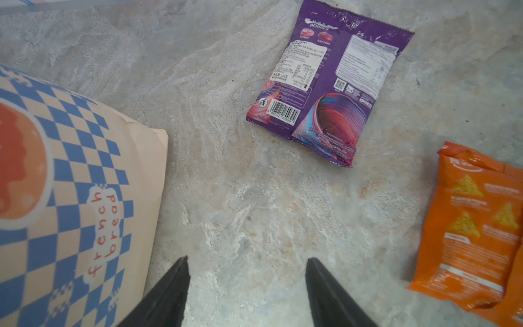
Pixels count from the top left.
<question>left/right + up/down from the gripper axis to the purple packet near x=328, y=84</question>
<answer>right: 97 millimeters; up: 69 millimeters</answer>
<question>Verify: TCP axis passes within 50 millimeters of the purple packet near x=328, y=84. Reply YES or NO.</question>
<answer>NO</answer>
